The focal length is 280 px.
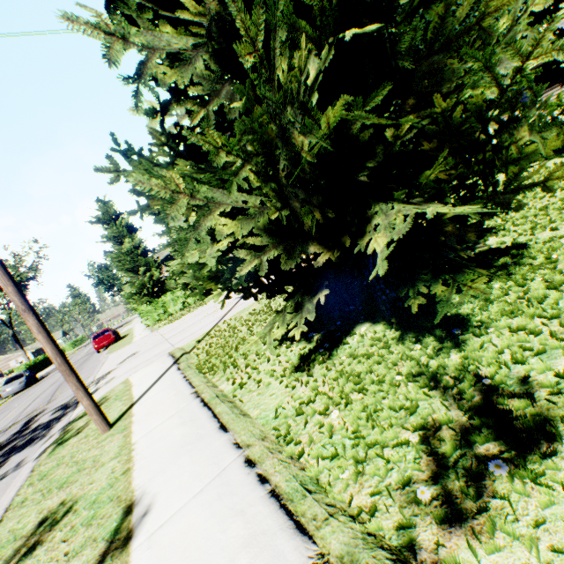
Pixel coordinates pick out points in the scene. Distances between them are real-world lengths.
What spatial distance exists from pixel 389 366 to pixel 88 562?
342 centimetres

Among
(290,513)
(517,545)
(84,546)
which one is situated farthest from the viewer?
(84,546)

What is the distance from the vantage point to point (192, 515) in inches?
97.4

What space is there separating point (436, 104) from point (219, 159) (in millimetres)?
1608

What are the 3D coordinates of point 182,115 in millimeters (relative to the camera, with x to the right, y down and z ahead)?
(-1382, -2327, 3930)

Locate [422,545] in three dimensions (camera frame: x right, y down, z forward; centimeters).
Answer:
(80, 150, 160)

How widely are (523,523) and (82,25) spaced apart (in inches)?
162

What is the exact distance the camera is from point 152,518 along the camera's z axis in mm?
2676

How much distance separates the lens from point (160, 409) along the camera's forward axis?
17.0 feet

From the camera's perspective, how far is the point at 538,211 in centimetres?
569

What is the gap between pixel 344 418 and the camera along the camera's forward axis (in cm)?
285

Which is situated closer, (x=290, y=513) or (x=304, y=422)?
(x=290, y=513)

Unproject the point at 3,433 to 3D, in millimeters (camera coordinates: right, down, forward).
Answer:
(-10795, 5849, 10914)

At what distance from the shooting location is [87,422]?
6.56 m

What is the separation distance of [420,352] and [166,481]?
3.16 meters

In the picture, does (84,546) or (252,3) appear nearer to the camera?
(252,3)

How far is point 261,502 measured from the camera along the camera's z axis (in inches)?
89.1

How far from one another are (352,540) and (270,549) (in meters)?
0.58

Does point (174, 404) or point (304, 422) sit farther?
point (174, 404)

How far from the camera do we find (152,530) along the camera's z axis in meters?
2.54

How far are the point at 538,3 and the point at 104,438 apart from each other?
863cm

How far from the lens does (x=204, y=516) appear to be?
2406 mm

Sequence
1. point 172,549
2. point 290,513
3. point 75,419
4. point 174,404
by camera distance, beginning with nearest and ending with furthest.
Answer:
1. point 290,513
2. point 172,549
3. point 174,404
4. point 75,419
